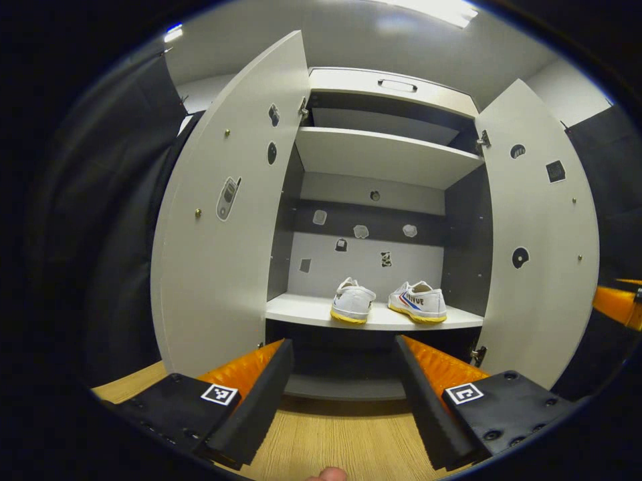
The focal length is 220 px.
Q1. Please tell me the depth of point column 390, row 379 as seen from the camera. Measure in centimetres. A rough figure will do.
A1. 41 cm

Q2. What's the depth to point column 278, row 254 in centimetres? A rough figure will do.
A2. 50 cm

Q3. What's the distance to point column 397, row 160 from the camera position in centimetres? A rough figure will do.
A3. 51 cm

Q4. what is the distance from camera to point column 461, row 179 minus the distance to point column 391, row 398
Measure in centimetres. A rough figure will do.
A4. 17 cm

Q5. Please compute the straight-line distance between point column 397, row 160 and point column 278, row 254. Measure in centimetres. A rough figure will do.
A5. 42 cm

